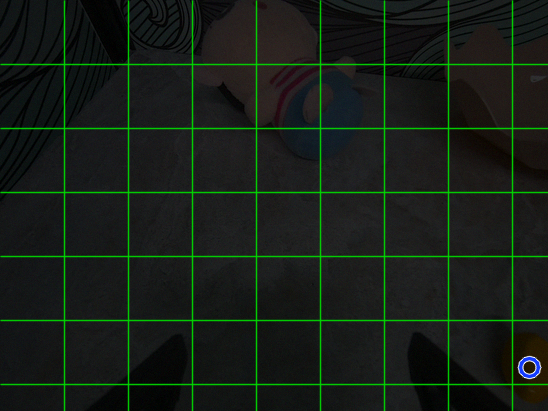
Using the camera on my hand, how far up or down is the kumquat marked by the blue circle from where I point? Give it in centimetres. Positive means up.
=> -4.8
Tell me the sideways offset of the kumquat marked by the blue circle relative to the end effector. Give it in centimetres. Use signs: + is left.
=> -13.6
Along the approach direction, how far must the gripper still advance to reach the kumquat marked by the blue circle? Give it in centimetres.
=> 1.9
